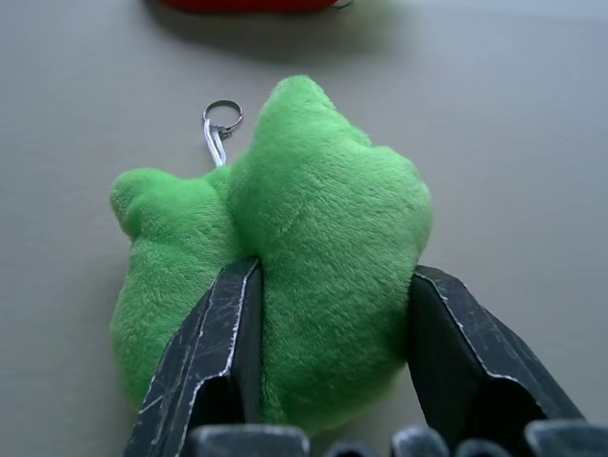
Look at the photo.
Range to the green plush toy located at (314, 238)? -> Approx. 8.6 centimetres
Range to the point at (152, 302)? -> Approx. 9.4 centimetres
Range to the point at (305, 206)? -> Approx. 8.9 centimetres
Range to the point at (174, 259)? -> Approx. 9.9 centimetres
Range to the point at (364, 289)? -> Approx. 8.1 centimetres
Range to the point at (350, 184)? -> Approx. 9.0 centimetres
